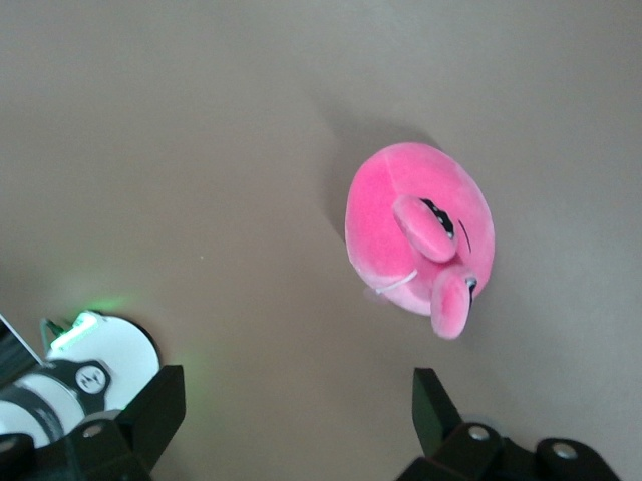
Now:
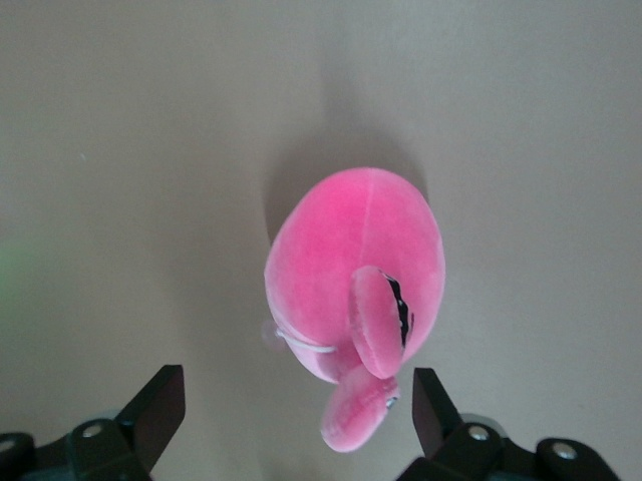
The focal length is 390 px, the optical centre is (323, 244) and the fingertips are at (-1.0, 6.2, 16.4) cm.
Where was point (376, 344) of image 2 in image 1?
[422, 233]
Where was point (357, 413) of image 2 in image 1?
[446, 295]
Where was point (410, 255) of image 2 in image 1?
[434, 182]
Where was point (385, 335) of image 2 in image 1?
[426, 224]
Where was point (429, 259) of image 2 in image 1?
[452, 179]
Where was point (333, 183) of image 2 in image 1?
[361, 171]
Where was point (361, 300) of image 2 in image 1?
[400, 213]
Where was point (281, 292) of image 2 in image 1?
[363, 259]
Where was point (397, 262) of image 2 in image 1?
[426, 190]
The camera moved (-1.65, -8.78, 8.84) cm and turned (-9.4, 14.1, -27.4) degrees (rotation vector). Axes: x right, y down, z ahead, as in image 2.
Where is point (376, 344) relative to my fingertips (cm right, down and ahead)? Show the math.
In image 1: (422, 233)
Lens distortion: small
Corrected for the turn = (422, 233) rotated by (9.4, -14.1, 27.4) degrees = (337, 195)
Parallax in y = 195 - 344 = -149 px
Pixels from centre = 195 - 244 = -49 px
Depth = (focal length · move down - pixels from centre · move ahead) / parallax = (390 · (-8.78) - (-49) · 8.84) / (-149) = (-3424.2 - (-433.16)) / (-149) = -2991.04 / (-149) = 20.1 cm
Right of the camera = (x - centre x) · depth / focal length = (376 - 323) · 20.1 / 390 = 2.7 cm
Down from the camera = (y - centre y) · depth / focal length = (344 - 244) · 20.1 / 390 = 5.2 cm
Offset = (right, down, depth) - fingertips = (2.7, 5.2, 20.1) - (-1.0, 6.2, 16.4) = (3.7, -1.0, 3.7) cm
Is that point where the fingertips would close? no
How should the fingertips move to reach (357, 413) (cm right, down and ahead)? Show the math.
In image 1: (446, 295)
Lens distortion: small
Corrected for the turn = (446, 295) rotated by (9.4, -14.1, 27.4) degrees = (328, 258)
Parallax in y = 258 - 413 = -155 px
Pixels from centre = 258 - 244 = 14 px
Depth = (focal length · move down - pixels from centre · move ahead) / parallax = (390 · (-8.78) - 14 · 8.84) / (-155) = (-3424.2 - 123.76) / (-155) = -3547.96 / (-155) = 22.9 cm
Right of the camera = (x - centre x) · depth / focal length = (357 - 323) · 22.9 / 390 = 2.0 cm
Down from the camera = (y - centre y) · depth / focal length = (413 - 244) · 22.9 / 390 = 9.9 cm
Offset = (right, down, depth) - fingertips = (2.0, 9.9, 22.9) - (-1.0, 6.2, 16.4) = (3.0, 3.7, 6.5) cm
Is that point where the fingertips would close? no
